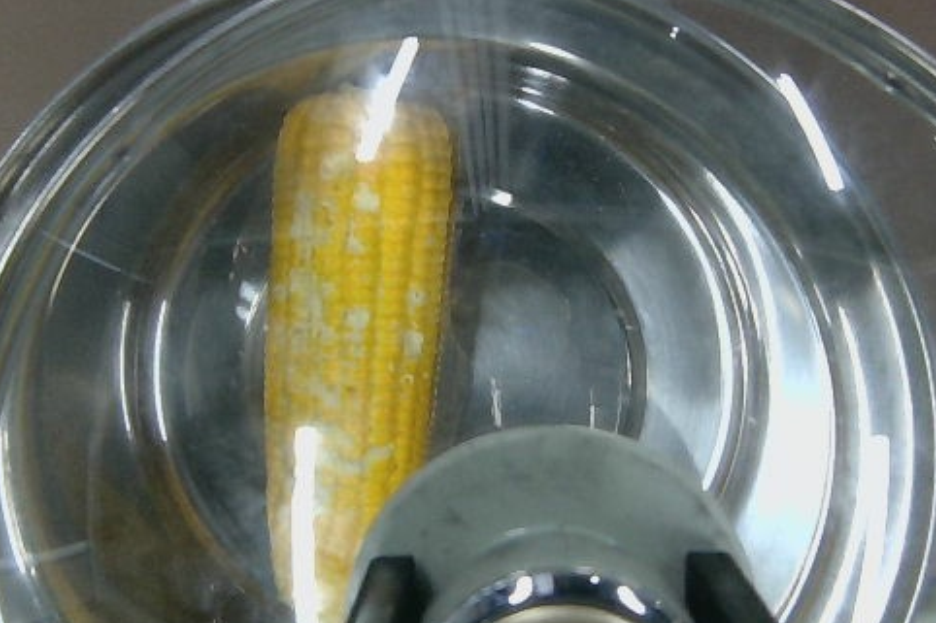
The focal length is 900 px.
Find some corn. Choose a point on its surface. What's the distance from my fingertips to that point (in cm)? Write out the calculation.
Where the fingertips would meet: at (548, 600), depth ≈ 16.0 cm
Corn: at (364, 177), depth ≈ 23.5 cm
Forward = object depth - fingertip depth = 23.5 - 16.0 = 7.5 cm
Right of the fingertips ≈ -4.2 cm
Down from the fingertips ≈ -8.3 cm
Total distance = sqrt(forward^2 + right^2 + down^2) = sqrt(7.5^2 + (-4.2)^2 + (-8.3)^2) = 11.9 cm
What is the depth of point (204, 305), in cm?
24.4
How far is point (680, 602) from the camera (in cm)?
14.0
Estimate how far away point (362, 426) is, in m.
0.250
